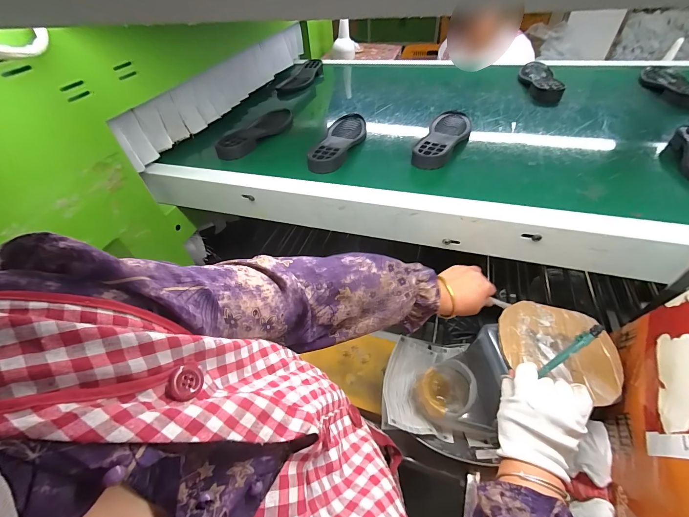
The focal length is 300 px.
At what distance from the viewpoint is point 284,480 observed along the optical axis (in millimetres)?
208

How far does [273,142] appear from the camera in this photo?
0.72 m

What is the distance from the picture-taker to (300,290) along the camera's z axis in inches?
12.74

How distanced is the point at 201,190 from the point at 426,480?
0.69m

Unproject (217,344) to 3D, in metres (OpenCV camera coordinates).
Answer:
(-0.098, 0.067, 0.234)

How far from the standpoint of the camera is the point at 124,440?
158mm

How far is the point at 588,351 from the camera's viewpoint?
42.7cm

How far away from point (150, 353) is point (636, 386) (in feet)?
1.79

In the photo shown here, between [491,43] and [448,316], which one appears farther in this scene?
[491,43]

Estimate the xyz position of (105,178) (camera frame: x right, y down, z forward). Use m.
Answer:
(-0.426, -0.143, 0.538)

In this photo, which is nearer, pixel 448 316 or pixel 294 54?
pixel 448 316

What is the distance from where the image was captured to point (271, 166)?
0.77 m

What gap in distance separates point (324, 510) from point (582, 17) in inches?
82.53

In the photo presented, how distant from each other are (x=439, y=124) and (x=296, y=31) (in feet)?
2.45

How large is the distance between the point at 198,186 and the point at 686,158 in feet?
2.90

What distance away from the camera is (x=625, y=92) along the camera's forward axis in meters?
0.74

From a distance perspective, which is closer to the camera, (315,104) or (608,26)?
(315,104)

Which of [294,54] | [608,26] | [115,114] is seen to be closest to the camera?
[115,114]

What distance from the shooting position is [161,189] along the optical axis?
0.64 m

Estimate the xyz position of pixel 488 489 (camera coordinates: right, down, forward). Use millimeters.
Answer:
(142, 228, 297)

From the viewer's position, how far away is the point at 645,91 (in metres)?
0.74

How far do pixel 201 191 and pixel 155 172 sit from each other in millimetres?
122

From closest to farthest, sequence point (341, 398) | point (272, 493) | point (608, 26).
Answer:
point (272, 493)
point (341, 398)
point (608, 26)
